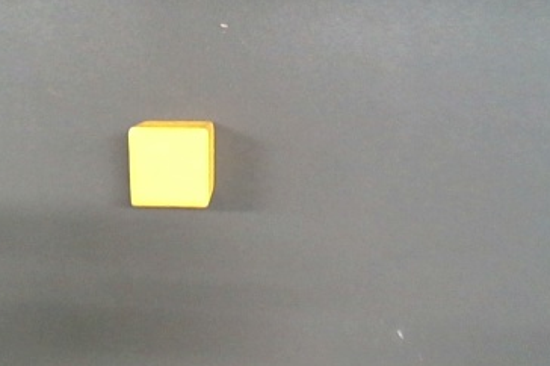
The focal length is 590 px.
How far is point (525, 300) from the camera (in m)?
0.429
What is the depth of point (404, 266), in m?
0.427
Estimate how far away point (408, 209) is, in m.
0.417
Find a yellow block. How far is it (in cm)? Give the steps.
Pixel: (173, 151)
Edge pixels: (171, 121), (171, 206)
Apparent size = 206 − 121 = 85 px
Real size ≈ 5.3 cm
Distance from the camera = focal length × real size / apparent size = 590 × 5.3 / 85 = 36.8 cm
